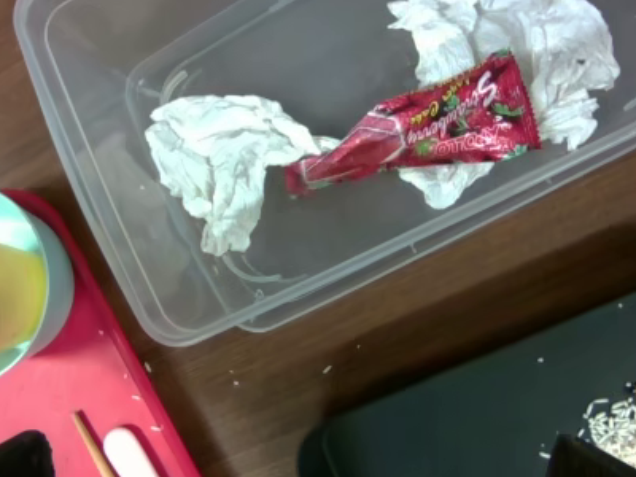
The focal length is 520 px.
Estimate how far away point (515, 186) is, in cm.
28.8
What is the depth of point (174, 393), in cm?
32.4
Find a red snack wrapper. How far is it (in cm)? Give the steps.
Pixel: (457, 121)
Edge pixels: (287, 178), (529, 97)
Size in the image = √((529 - 287)² + (178 - 97)²) = 255 px
Physical size ≈ 13.3 cm
Depth = focal length × physical size / size in the image = 520 × 13.3 / 255 = 27.1 cm
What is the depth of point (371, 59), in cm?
31.0
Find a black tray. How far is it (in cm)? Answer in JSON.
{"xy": [422, 466], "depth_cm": 29.9}
